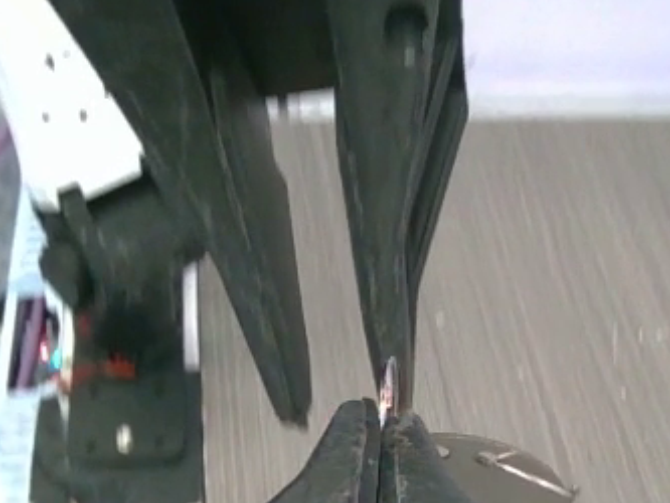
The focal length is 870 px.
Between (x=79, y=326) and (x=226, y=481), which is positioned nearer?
(x=226, y=481)

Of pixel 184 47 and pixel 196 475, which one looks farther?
pixel 196 475

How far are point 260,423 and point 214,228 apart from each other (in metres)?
0.409

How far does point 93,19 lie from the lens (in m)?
0.145

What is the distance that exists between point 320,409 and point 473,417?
101 mm

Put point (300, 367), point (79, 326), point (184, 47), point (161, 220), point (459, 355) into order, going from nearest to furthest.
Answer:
point (184, 47), point (300, 367), point (161, 220), point (79, 326), point (459, 355)

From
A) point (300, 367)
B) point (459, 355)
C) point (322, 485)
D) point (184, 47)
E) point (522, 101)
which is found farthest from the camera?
point (522, 101)

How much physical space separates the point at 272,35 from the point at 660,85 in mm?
792

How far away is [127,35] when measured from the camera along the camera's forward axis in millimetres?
146

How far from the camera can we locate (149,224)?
0.482 m

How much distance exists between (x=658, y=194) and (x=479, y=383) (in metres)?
0.264

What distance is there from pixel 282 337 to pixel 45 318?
464 mm

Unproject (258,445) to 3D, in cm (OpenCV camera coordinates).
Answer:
(-4.7, 12.3, 54.4)

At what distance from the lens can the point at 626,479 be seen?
0.542m

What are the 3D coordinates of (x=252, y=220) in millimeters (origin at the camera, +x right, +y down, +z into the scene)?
(-15, -5, 164)

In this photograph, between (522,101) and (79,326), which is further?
(522,101)

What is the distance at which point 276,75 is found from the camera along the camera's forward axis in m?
0.193

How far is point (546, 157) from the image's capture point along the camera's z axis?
29.36 inches

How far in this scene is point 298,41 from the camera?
0.605 ft

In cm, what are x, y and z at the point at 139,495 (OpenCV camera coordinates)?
(-11.5, 14.6, 51.5)

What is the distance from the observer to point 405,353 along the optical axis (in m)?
0.172

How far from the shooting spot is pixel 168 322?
57.0 cm

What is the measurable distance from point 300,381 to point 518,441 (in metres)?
0.414
